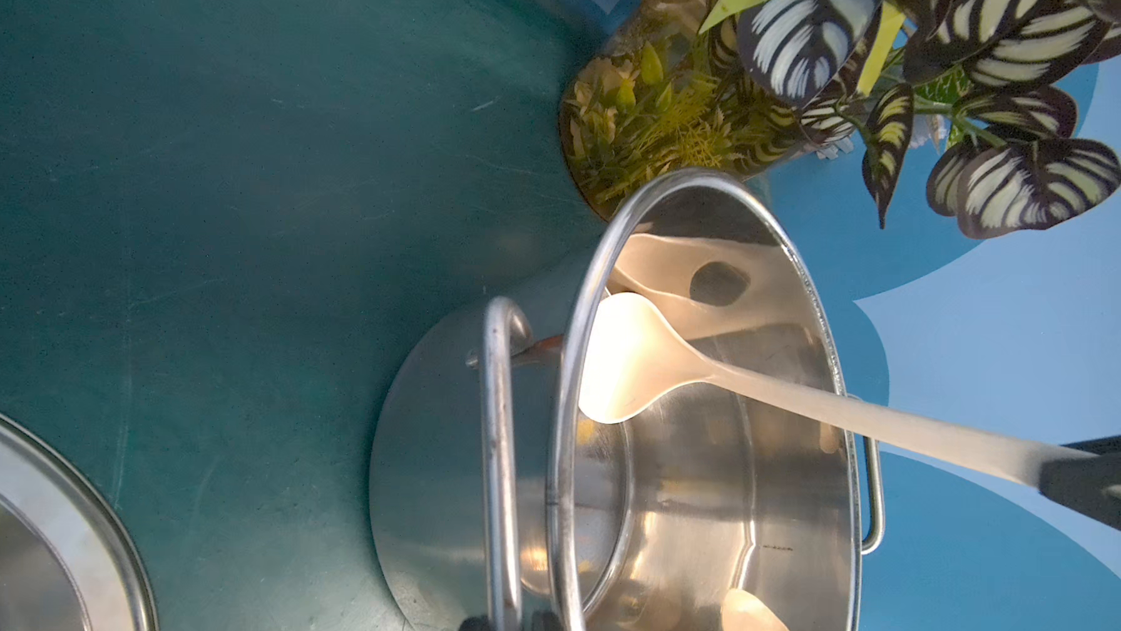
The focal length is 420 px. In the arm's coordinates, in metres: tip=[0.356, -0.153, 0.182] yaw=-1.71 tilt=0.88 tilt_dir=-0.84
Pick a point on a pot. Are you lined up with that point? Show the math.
Pot: pixel (700, 495)
Going straight down, the gripper lands at: (515, 607)
Error right in the picture: about 0.256 m
Error up in the picture: about -0.005 m, ignoring height (the point only appears above the landing spot because of the viewpoint)
Picture right, in the arm's axes = (cos(yaw), sin(yaw)) = (cos(-1.71), sin(-1.71)) = (-0.139, -0.990)
Picture up, in the arm's axes = (-sin(yaw), cos(yaw)) = (0.990, -0.139)
Move = error right * picture right + error up * picture up = 0.256 * (-0.139, -0.990) + (-0.005) * (0.990, -0.139) = (-0.041, -0.253) m
Target = tip + move = (0.356, -0.153) + (-0.041, -0.253) = (0.315, -0.406) m
Length of the move = sqrt((-0.041)^2 + (-0.253)^2) = 0.256 m
Lined up (within 0.02 m)? 0.256 >= 0.02, so no
